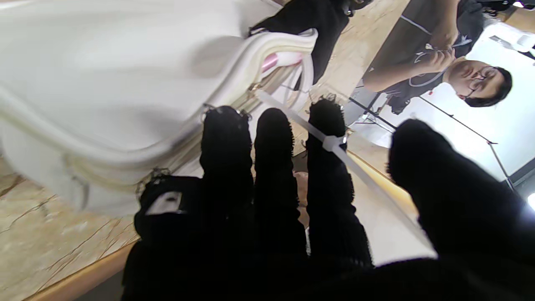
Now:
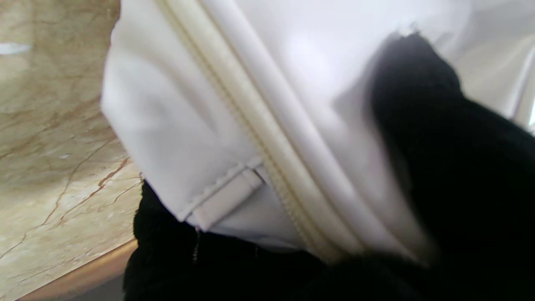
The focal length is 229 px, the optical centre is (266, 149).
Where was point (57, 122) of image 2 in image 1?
out of view
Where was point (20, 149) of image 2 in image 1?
out of view
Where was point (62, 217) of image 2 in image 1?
out of view
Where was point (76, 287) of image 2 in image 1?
out of view
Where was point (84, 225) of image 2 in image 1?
out of view
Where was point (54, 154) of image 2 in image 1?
out of view
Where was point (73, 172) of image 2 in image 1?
out of view
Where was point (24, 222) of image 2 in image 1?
out of view
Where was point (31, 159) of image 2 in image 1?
out of view
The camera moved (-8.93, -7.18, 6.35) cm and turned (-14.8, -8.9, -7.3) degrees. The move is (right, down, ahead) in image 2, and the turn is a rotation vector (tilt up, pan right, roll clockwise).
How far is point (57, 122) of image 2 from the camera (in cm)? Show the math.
Same point in image 1: out of view, so can't triangulate
Estimated depth ≈ 12.4 cm
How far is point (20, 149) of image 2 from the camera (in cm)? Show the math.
Same point in image 1: out of view, so can't triangulate
Estimated depth ≈ 12.4 cm
